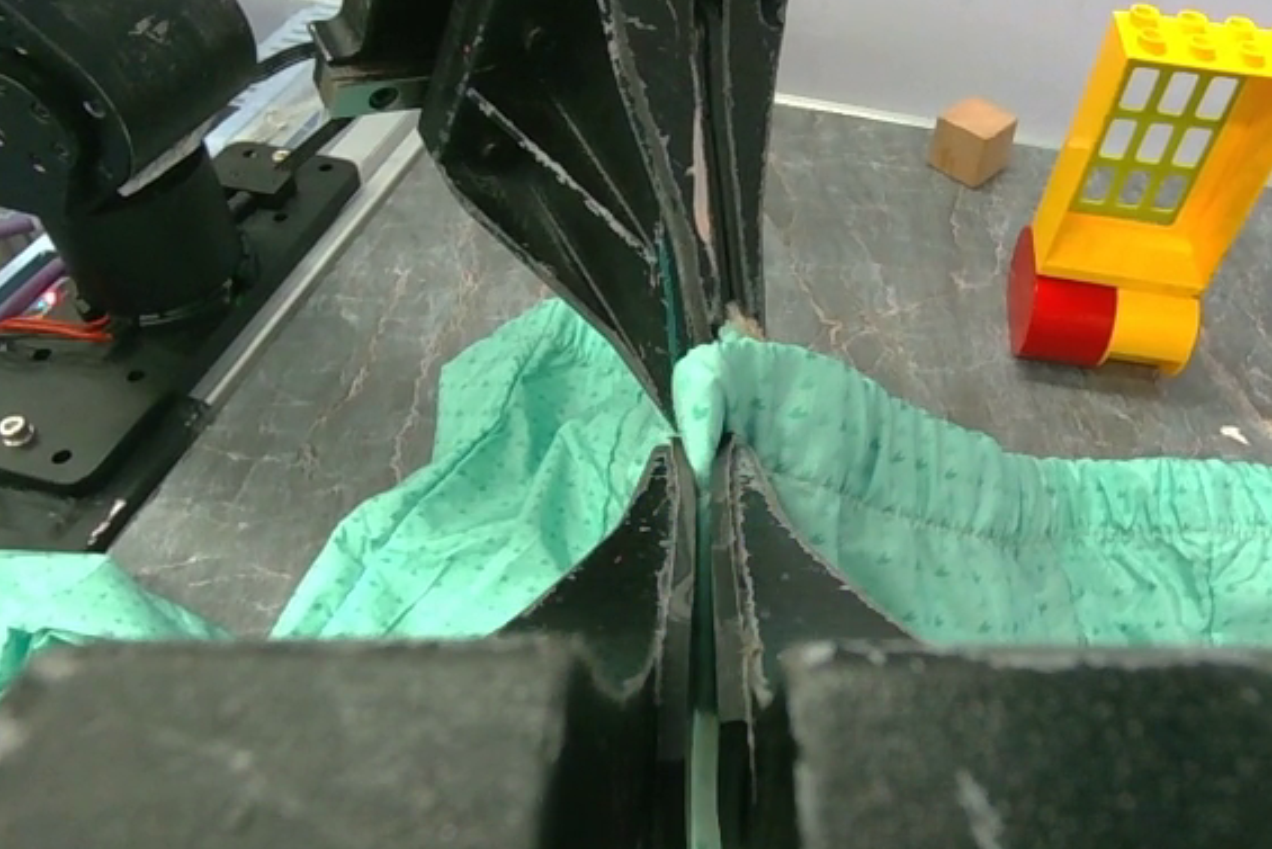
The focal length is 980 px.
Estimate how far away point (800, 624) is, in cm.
8.0
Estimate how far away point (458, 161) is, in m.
0.190
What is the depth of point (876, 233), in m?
0.459
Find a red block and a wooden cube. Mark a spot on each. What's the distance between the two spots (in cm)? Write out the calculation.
Red block: pixel (1056, 307), depth ≈ 38.0 cm
Wooden cube: pixel (971, 147), depth ≈ 47.7 cm
Offset across the image ≈ 8.3 cm
Depth offset = 47.7 - 38.0 = 9.7 cm
Total distance = √(offset across the image² + depth offset²) = √(8.3² + 9.7²) = 12.8 cm
